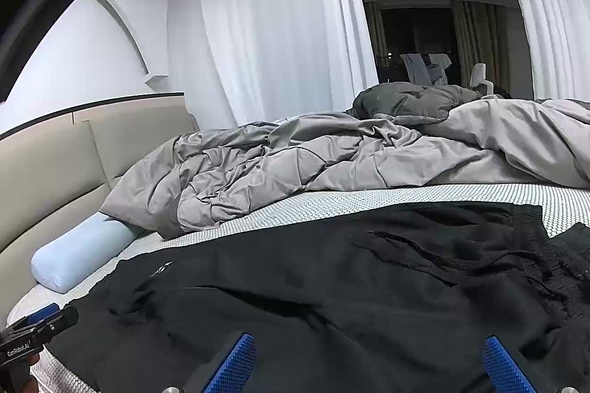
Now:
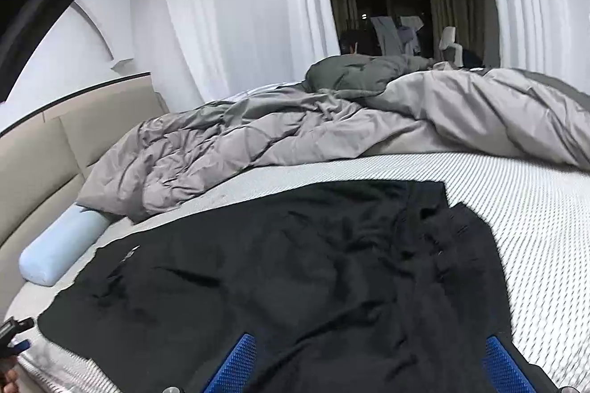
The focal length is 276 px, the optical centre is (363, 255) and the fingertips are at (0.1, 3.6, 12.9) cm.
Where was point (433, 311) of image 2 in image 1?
out of view
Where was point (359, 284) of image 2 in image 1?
[508, 308]
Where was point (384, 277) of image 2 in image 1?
[534, 299]
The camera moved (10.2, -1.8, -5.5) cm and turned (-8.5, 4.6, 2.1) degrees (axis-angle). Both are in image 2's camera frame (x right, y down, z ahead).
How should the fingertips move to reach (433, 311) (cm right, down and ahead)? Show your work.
Match in image 1: out of view, so can't triangulate
Estimated depth ≈ 21.3 cm
Right of the camera ≈ 5.6 cm
Down from the camera ≈ 4.5 cm
From the fingertips = (right, down, depth) - fingertips = (5.6, 4.5, 21.3) - (0.1, 3.6, 12.9) = (5.5, 0.9, 8.4) cm
Would the fingertips close on that exact spot? no
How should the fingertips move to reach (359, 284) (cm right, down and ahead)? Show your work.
Match in image 1: (508, 308)
Lens distortion: too large to triangulate
Estimated depth ≈ 23.1 cm
Right of the camera = (x - centre x) · depth / focal length = (359 - 363) · 23.1 / 276 = -0.3 cm
Down from the camera = (y - centre y) · depth / focal length = (284 - 255) · 23.1 / 276 = 2.4 cm
From the fingertips = (right, down, depth) - fingertips = (-0.3, 2.4, 23.1) - (0.1, 3.6, 12.9) = (-0.4, -1.2, 10.2) cm
Would the fingertips close on that exact spot? no
